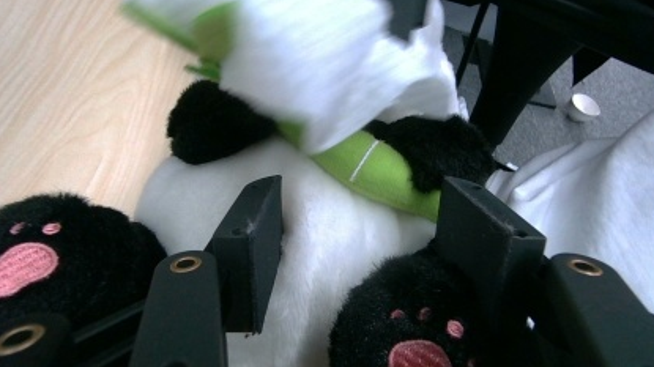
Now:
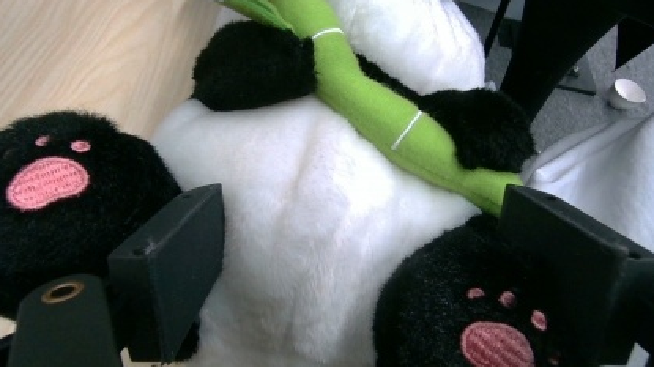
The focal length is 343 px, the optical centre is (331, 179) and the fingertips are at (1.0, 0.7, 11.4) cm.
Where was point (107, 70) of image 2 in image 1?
[98, 102]
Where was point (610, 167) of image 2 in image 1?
[581, 188]
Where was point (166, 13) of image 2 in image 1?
[156, 44]
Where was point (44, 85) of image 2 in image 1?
[32, 120]
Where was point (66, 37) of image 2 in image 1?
[53, 69]
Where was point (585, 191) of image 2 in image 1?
[559, 209]
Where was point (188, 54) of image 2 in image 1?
[178, 86]
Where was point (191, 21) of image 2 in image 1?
[180, 53]
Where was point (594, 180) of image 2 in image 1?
[568, 198]
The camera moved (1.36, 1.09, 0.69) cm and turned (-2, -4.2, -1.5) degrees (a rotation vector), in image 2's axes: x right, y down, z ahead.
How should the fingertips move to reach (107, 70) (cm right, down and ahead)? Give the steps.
In image 1: (98, 102)
Lens distortion: small
With the camera's turn undone = (98, 102) rotated by (2, 4.2, 1.5) degrees = (133, 88)
Disparity in x = 133 − 107 = 26 px
Pixels from centre = 133 − 331 = -198 px
Depth = (focal length × move right − pixels from centre × move ahead) ÷ disparity = (343 × 1.36 − (-198) × 0.69) ÷ 26 = (466.48 − (-136.62)) ÷ 26 = 603.1 ÷ 26 = 23.2 cm
Right of the camera ≈ -15.3 cm
Down from the camera ≈ -7.5 cm
From the fingertips = (right, down, depth) − fingertips = (-15.3, -7.5, 23.2) − (1.0, 0.7, 11.4) = (-16.3, -8.2, 11.8) cm
Would the fingertips close on that exact spot? no
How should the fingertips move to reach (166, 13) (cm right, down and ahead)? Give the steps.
In image 1: (156, 44)
Lens distortion: small
With the camera's turn undone = (156, 44) rotated by (2, 4.2, 1.5) degrees = (188, 31)
Disparity in x = 188 − 166 = 22 px
Pixels from centre = 188 − 331 = -143 px
Depth = (focal length × move right − pixels from centre × move ahead) ÷ disparity = (343 × 1.36 − (-143) × 0.69) ÷ 22 = (466.48 − (-98.67)) ÷ 22 = 565.15 ÷ 22 = 25.7 cm
Right of the camera ≈ -12.5 cm
Down from the camera ≈ -12.6 cm
From the fingertips = (right, down, depth) − fingertips = (-12.5, -12.6, 25.7) − (1.0, 0.7, 11.4) = (-13.5, -13.3, 14.3) cm
Would the fingertips close on that exact spot? no
